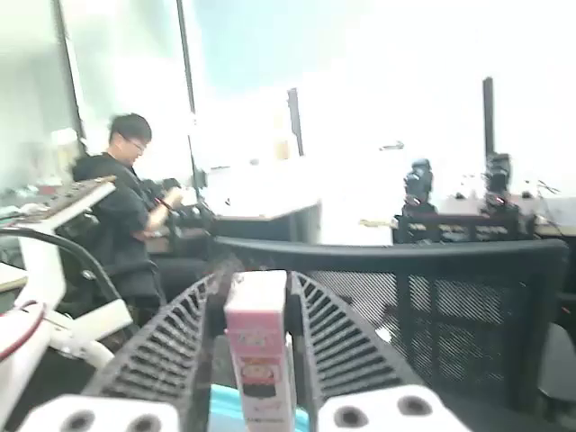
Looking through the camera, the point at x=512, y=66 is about 1.50 metres away.
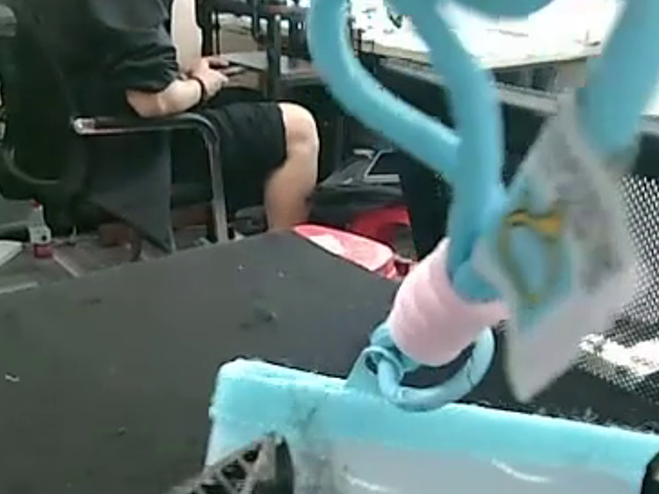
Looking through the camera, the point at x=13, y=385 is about 0.52 metres away.
